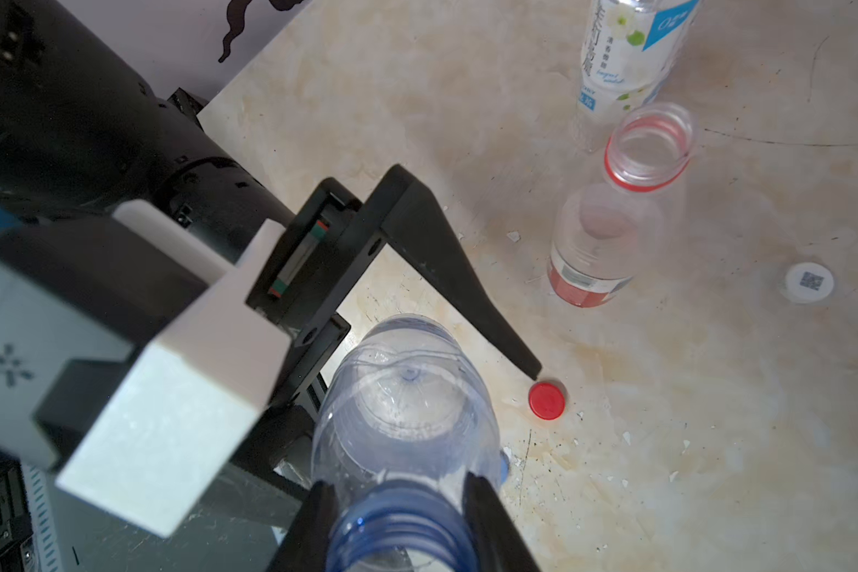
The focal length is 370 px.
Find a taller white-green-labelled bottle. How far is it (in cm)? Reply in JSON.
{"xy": [645, 5], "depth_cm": 21.2}
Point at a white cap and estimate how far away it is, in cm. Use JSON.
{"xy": [806, 284], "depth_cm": 29.2}
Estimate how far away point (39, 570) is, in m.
0.523
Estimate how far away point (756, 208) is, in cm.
31.9
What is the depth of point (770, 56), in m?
0.334
